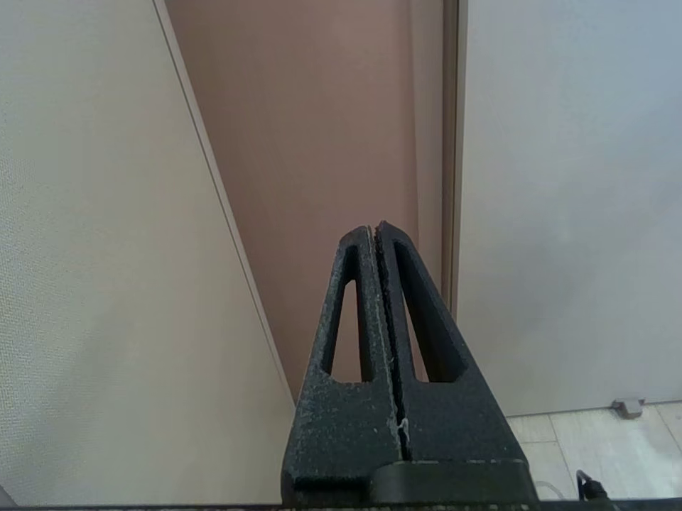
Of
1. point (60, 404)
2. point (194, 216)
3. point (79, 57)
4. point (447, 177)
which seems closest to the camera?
point (60, 404)

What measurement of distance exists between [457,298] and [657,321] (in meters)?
0.306

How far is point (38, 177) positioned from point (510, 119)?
1.576ft

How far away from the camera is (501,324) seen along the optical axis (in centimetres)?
73.0

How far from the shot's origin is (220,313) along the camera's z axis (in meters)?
0.531

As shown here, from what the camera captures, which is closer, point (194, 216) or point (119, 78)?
point (119, 78)

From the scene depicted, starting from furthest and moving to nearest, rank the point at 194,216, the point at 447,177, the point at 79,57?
1. the point at 447,177
2. the point at 194,216
3. the point at 79,57

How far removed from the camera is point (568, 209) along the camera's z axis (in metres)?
0.605

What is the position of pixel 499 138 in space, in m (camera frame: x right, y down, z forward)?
(0.190, -0.140, 0.558)

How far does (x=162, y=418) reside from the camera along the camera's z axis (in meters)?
0.378

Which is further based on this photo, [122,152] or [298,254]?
[298,254]

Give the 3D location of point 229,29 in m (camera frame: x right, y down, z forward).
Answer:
(-0.132, -0.267, 0.544)

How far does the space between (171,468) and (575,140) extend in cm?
55.3

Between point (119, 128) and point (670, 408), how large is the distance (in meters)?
0.930

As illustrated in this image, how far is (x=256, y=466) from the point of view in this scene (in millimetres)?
608

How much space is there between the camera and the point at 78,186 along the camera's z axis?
0.996 feet

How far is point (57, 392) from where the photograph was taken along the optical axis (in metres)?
0.265

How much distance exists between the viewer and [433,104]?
57.6 cm

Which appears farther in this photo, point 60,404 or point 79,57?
point 79,57

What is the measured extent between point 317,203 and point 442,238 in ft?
0.623

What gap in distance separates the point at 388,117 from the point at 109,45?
0.336 meters

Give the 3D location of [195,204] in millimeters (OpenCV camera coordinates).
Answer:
(-157, -54, 492)

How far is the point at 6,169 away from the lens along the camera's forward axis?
0.244 metres
